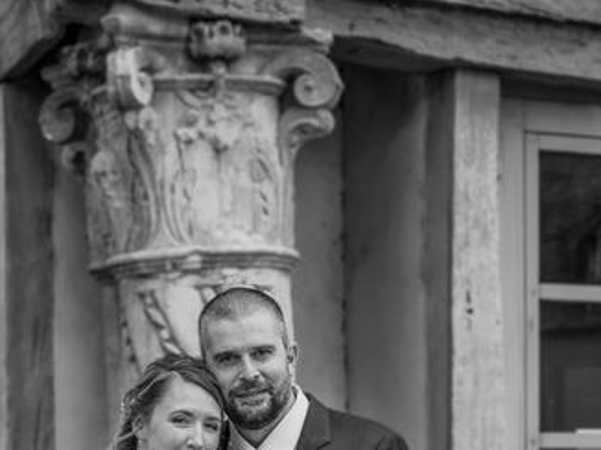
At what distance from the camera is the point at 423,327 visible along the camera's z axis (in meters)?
5.53

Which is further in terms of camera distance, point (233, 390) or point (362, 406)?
point (362, 406)

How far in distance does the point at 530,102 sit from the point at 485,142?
0.94 feet

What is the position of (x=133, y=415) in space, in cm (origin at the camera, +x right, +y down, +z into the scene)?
(-29, 34, 374)

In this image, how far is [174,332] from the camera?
497 cm

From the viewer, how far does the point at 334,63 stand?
17.9 ft

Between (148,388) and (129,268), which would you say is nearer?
(148,388)

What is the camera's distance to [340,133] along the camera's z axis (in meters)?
5.85

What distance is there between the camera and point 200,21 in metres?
5.03

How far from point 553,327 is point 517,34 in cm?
81

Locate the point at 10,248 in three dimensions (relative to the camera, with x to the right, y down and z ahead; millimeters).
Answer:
(-751, 60, 5460)

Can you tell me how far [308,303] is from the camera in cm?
575

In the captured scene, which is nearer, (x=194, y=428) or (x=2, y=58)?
(x=194, y=428)

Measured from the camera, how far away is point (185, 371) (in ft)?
12.1

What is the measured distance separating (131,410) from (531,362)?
7.04 ft

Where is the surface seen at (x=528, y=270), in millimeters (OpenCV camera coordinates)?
(611, 121, 5705)

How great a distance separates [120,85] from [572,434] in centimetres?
169

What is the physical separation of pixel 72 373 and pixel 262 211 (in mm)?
756

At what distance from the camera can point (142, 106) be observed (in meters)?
4.94

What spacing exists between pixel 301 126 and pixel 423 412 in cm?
87

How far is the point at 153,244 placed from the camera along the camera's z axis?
4989 mm
